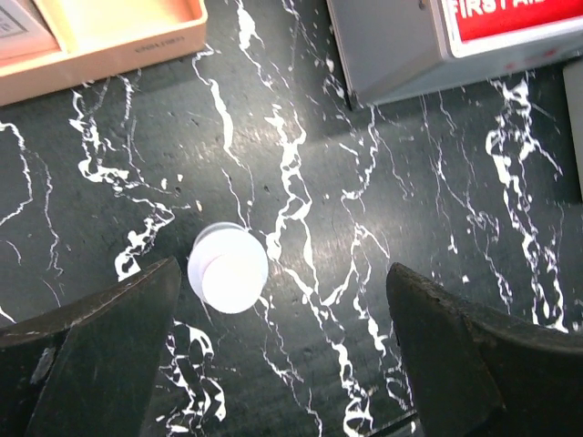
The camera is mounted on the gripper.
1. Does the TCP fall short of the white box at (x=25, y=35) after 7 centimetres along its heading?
Yes.
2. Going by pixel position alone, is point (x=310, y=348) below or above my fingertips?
Below.
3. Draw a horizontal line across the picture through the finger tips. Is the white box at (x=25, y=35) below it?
No.
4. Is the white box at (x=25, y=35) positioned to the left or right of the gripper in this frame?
left
